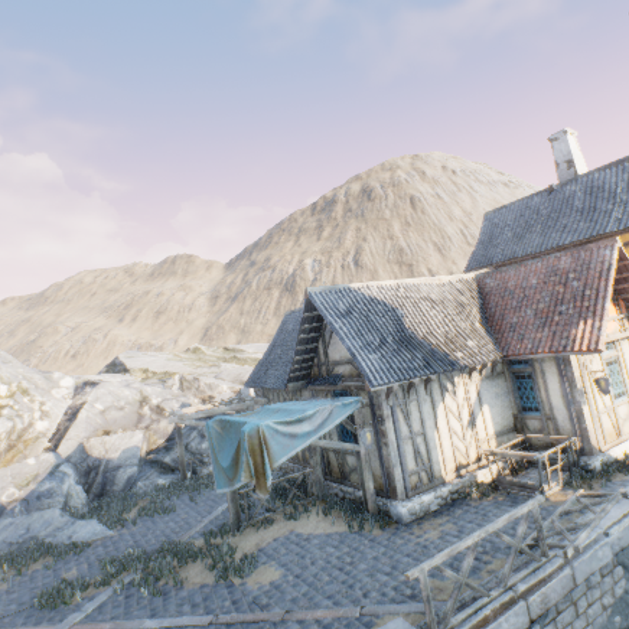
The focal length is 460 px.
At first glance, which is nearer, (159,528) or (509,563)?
(509,563)

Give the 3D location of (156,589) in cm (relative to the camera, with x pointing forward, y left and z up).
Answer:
(1126, 347, -603)

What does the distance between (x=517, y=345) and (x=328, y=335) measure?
5.96 m

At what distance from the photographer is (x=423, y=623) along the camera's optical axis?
792 centimetres

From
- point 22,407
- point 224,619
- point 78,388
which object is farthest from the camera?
point 78,388

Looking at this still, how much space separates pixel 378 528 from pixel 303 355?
570 centimetres

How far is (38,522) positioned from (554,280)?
60.4 ft

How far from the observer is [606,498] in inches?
423

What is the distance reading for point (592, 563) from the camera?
908cm

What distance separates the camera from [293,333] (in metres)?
20.2

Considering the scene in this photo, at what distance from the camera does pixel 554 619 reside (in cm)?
851

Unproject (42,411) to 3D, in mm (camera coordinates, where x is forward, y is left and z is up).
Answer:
(21931, 12043, -4183)

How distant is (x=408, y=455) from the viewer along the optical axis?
42.0 feet

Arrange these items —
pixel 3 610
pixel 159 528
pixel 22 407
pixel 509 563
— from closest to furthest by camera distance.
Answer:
pixel 509 563 → pixel 3 610 → pixel 159 528 → pixel 22 407

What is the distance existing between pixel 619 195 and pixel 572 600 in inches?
570

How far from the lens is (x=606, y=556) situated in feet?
30.6

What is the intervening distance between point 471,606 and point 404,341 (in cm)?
721

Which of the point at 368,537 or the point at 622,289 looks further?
the point at 622,289

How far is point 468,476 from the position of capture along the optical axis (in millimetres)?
13428

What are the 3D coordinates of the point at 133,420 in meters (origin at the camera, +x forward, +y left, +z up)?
(24.27, 8.92, -5.11)

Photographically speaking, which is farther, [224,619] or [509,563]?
[224,619]

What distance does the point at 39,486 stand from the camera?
59.7ft

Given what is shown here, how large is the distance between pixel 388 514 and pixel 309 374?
540cm
